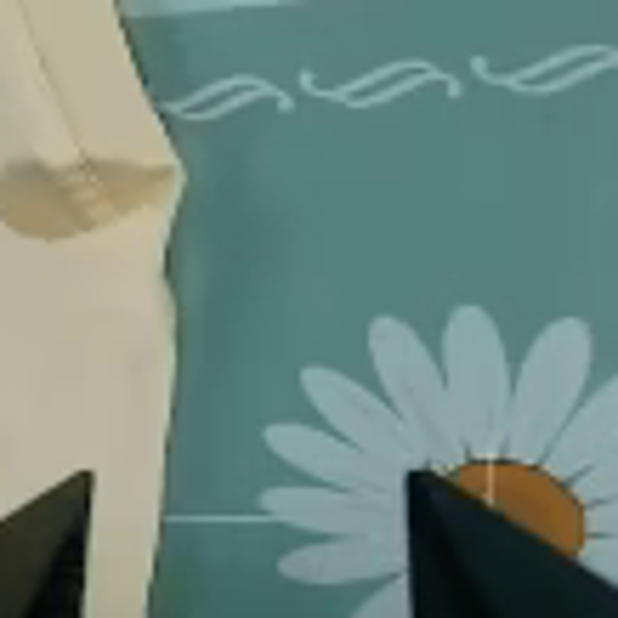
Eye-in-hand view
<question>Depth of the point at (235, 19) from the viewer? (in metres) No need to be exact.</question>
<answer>0.27 m</answer>
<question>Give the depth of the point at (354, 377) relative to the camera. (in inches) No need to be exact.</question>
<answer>12 in</answer>
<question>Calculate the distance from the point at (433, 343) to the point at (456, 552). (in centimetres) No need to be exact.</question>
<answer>14 cm</answer>
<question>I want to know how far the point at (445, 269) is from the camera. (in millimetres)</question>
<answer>292 mm</answer>
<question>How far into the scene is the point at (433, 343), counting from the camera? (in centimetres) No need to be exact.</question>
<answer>30 cm</answer>
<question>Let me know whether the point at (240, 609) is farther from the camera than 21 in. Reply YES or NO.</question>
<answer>NO</answer>
